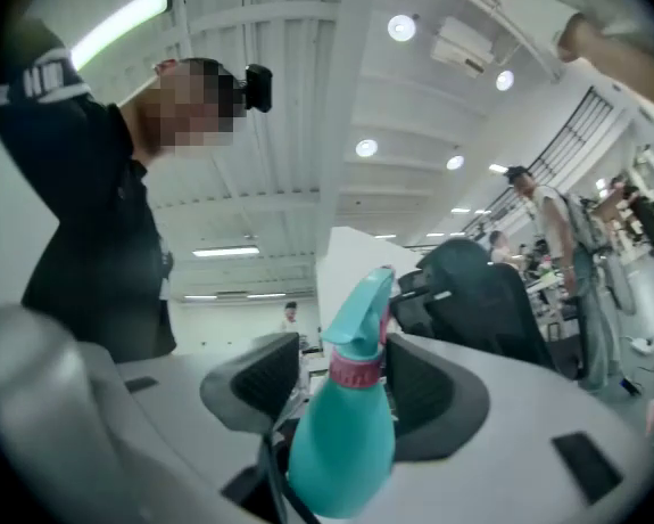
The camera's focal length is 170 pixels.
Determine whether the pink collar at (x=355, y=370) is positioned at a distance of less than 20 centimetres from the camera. yep
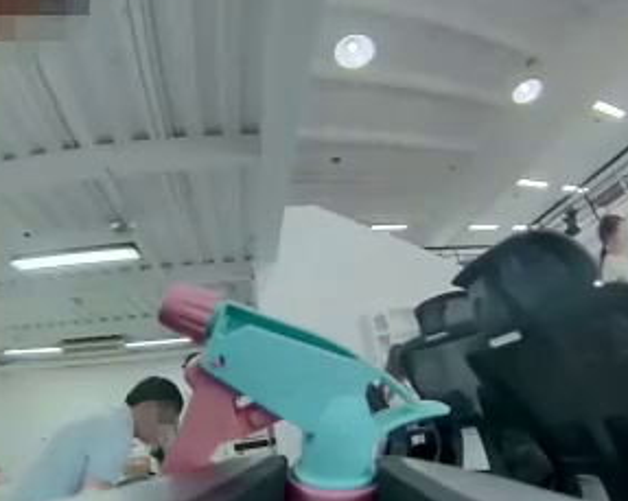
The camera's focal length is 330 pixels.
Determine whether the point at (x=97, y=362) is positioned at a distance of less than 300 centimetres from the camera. nope
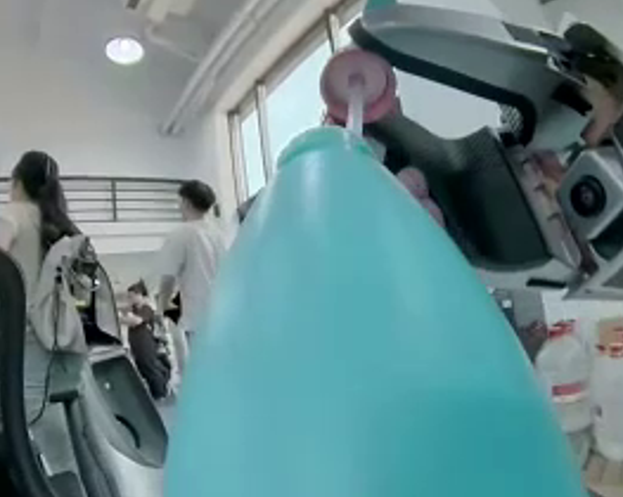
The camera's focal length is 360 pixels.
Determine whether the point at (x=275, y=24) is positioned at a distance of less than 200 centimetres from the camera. nope
